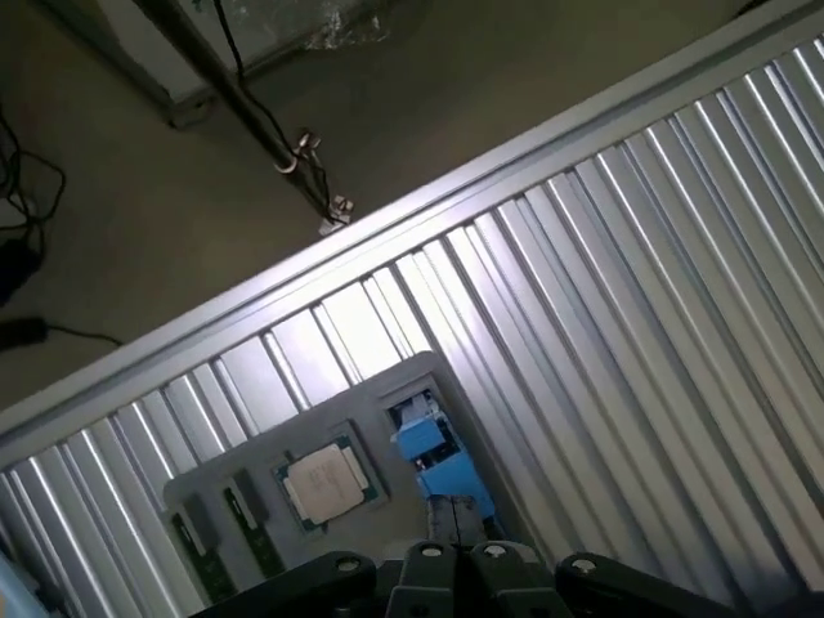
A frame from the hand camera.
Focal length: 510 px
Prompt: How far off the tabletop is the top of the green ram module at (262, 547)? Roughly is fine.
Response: 3 cm

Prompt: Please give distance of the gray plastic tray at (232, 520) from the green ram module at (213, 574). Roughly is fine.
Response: 3 cm

